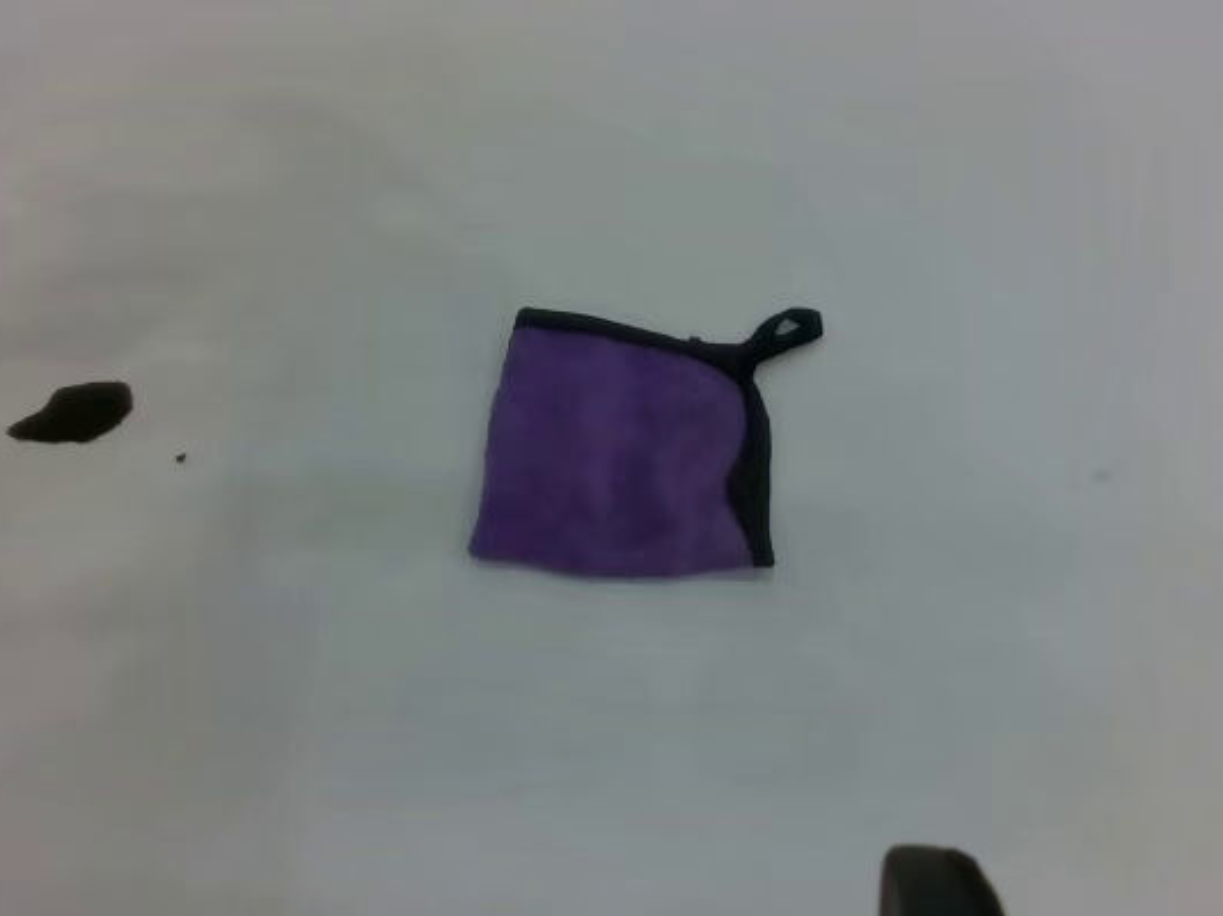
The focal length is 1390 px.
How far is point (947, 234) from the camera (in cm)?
62.6
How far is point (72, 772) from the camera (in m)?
0.502
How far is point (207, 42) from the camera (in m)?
0.691
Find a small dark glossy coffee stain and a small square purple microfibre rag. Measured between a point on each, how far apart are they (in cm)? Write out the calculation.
Small dark glossy coffee stain: at (69, 415), depth ≈ 58.0 cm
Small square purple microfibre rag: at (621, 447), depth ≈ 56.6 cm
Difference in the image plane ≈ 22.8 cm
Depth difference = 58.0 - 56.6 = 1.4 cm
Total distance = √(difference in the image plane² + depth difference²) = √(22.8² + 1.4²) = 22.8 cm
